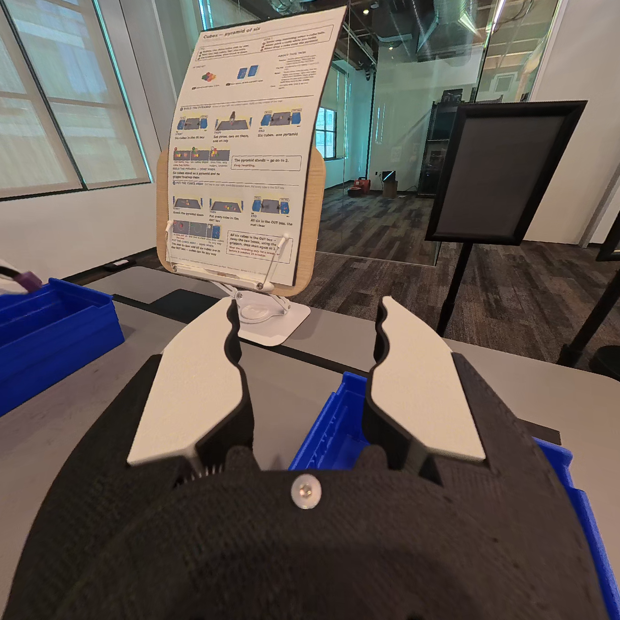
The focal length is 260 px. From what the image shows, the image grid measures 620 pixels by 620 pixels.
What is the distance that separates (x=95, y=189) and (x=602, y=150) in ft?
16.630

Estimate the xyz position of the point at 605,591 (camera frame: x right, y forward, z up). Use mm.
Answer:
(181, 159, -172)

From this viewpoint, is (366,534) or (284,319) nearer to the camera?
(366,534)

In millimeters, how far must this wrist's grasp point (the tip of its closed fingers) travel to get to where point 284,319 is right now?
443

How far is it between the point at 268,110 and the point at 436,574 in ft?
1.675

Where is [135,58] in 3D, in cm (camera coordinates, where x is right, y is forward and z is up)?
(-176.6, 263.2, 254.7)

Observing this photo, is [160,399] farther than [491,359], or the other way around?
[491,359]

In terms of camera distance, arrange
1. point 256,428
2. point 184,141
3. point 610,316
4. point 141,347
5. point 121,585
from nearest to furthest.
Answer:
point 121,585 < point 256,428 < point 184,141 < point 141,347 < point 610,316

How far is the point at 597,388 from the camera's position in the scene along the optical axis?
0.411 m

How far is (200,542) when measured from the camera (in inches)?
1.73

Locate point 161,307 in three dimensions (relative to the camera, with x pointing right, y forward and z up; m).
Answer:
(-0.370, 0.647, 0.007)

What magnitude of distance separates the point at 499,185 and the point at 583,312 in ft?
6.310

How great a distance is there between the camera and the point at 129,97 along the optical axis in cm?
268.1

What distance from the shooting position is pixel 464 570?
1.61 inches

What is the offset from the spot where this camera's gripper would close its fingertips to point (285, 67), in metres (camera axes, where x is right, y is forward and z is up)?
(-0.037, 0.257, 0.369)

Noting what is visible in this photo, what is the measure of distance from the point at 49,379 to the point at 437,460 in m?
0.593

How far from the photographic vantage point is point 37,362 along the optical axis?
404 millimetres

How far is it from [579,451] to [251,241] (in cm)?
53.9

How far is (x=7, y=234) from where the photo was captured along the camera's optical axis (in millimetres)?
2088

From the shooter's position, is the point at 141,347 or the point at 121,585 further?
the point at 141,347

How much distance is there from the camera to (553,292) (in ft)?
6.887

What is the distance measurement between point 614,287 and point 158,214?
97.1 centimetres

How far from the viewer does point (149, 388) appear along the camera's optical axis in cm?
7.7

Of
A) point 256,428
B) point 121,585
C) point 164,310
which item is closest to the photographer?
point 121,585

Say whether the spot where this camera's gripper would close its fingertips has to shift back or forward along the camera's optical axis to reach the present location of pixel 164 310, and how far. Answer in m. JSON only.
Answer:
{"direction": "forward", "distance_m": 0.488}

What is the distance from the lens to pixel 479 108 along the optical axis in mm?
573

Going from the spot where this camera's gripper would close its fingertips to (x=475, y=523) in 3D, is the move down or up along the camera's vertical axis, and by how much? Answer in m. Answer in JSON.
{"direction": "down", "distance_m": 0.044}
